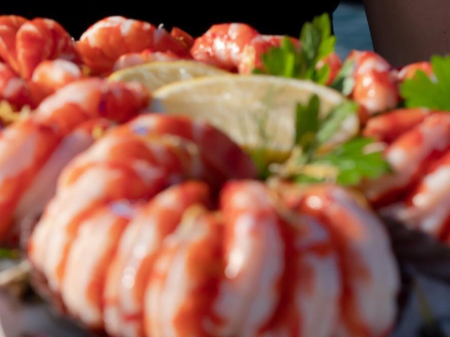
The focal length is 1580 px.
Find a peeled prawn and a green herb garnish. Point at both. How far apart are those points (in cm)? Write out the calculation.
Peeled prawn: at (26, 159), depth ~ 50.6 cm
Green herb garnish: at (335, 158), depth ~ 51.1 cm
Offset across the image ~ 10.0 cm
Depth offset = 51.1 - 50.6 = 0.5 cm
Straight-line distance = sqrt(offset across the image**2 + depth offset**2) = sqrt(10.0**2 + 0.5**2) = 10.0 cm
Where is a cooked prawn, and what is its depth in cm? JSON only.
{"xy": [129, 177], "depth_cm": 48.7}
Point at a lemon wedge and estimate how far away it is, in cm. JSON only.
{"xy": [253, 109], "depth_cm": 55.6}
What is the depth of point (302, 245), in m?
0.469
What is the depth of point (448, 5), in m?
0.798
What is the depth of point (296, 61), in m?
0.598
